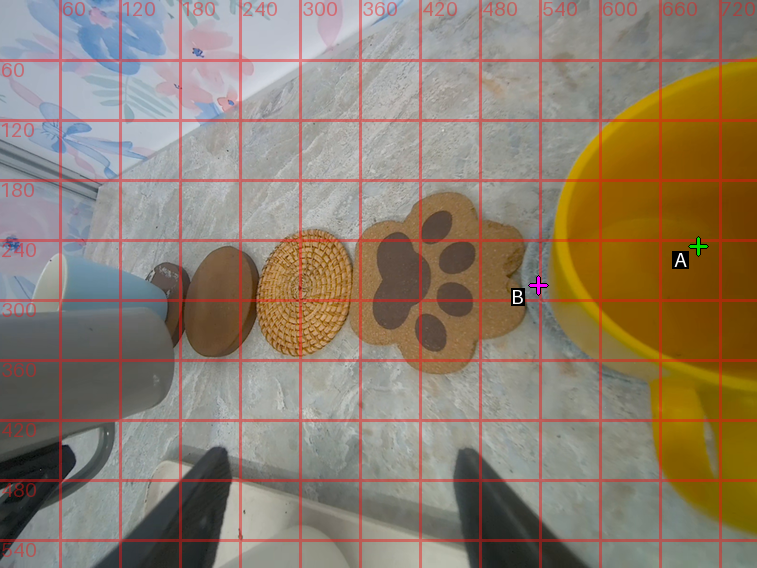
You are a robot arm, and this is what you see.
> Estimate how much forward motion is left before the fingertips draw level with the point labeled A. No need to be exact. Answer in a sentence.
Along where the gripper points, the separation between its tips and the point labeled A is 0.08 metres.
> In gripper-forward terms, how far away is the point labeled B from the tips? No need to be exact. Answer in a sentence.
Along the tool axis, the point labeled B sits beyond the tool tip by 0.10 metres.
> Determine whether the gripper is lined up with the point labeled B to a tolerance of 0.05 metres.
no
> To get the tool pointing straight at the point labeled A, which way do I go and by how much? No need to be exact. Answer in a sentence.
To line the gripper up with the point labeled A, it should move 0.17 metres to the right and 0.03 metres up.
